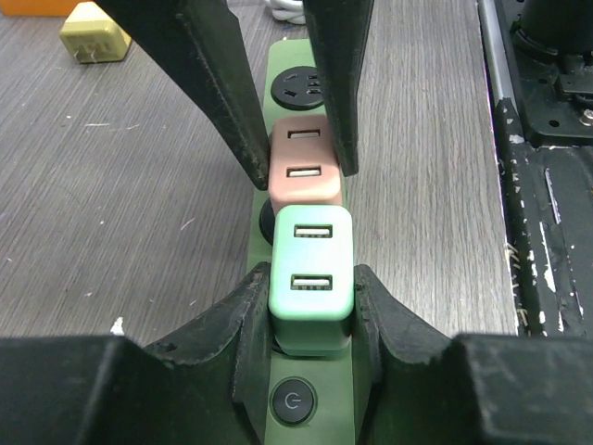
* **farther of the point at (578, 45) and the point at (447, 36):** the point at (447, 36)
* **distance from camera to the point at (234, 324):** 9.1 centimetres
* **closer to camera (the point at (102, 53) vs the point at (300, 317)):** the point at (300, 317)
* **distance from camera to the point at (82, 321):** 20.3 centimetres
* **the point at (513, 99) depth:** 26.3 centimetres
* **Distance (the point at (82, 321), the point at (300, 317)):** 14.0 centimetres
